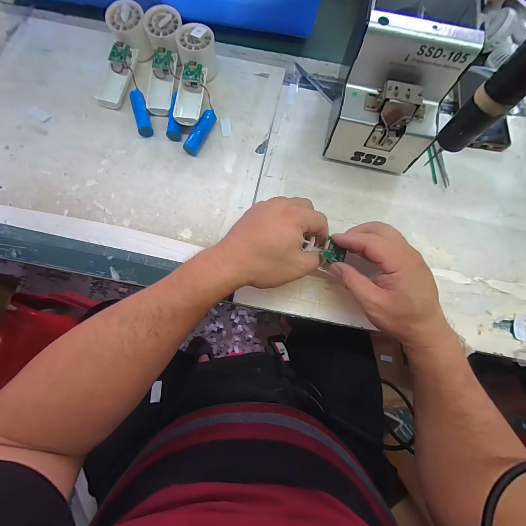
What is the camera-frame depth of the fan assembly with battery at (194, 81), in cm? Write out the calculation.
Opposite edges: (195, 23), (194, 156)
True size across the view ≈ 20.2 cm
Apparent size = √((195 - 194)² + (156 - 23)²) = 133 px
Focal length ≈ 250 px
Distance from the camera = focal length · true size / apparent size = 250 · 20.2 / 133 = 38.0 cm
